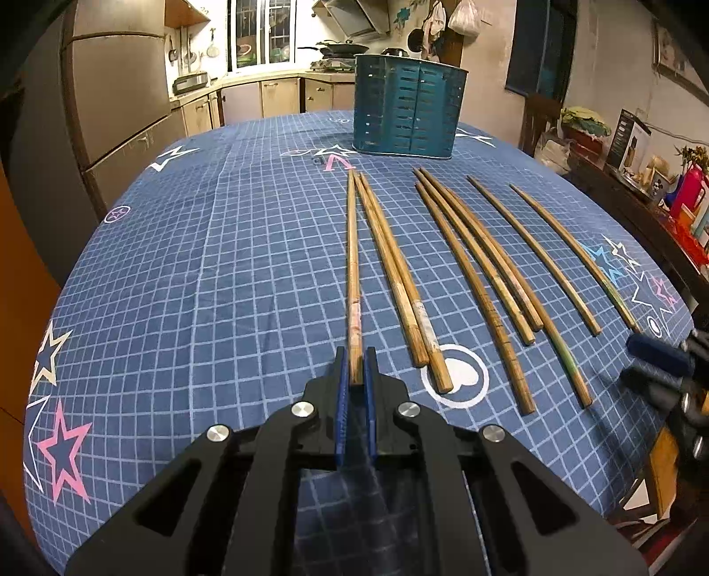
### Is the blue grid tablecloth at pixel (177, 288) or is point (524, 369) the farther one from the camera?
It would be the blue grid tablecloth at pixel (177, 288).

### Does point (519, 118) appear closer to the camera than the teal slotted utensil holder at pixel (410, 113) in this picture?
no

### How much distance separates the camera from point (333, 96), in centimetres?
Somewhere near 117.7 centimetres.

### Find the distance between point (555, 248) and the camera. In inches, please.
Around 8.3 inches.

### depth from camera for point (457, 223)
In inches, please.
Close to 8.3 inches.

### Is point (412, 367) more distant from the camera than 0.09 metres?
yes

